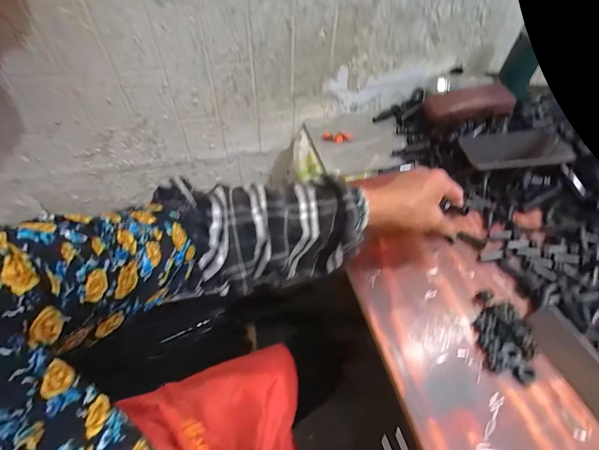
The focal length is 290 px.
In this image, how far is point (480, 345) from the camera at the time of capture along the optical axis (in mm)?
318

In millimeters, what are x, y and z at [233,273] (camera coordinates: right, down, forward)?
(-65, 48, 286)

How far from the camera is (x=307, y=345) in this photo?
1.162 metres

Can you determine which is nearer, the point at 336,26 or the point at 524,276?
the point at 524,276

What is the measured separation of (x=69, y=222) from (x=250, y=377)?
1.263 ft

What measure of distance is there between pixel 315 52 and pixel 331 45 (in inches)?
1.25

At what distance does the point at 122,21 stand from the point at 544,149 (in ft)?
2.332

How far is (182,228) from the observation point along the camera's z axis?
0.808ft

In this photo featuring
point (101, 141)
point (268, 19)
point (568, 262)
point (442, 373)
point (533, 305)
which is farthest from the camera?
point (101, 141)

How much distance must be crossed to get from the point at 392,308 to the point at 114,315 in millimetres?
281

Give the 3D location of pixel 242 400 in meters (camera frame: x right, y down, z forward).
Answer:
(-0.087, 0.267, 0.438)

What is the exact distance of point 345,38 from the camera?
53.5 cm

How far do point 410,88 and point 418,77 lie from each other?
0.087 ft

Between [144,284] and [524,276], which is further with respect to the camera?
[524,276]

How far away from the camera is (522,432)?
0.270 m

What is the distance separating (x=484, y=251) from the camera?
0.398 meters

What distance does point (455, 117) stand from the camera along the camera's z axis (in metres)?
0.540

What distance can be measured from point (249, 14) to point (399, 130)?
35.6 centimetres

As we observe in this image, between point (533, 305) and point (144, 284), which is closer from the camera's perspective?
point (144, 284)

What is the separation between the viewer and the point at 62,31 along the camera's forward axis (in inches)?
17.21

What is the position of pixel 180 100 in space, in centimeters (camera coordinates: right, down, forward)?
(-23.0, -24.0, 55.7)

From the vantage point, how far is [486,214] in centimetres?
44.1

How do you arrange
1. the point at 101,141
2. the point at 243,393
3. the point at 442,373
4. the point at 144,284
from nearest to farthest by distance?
the point at 144,284 → the point at 442,373 → the point at 243,393 → the point at 101,141
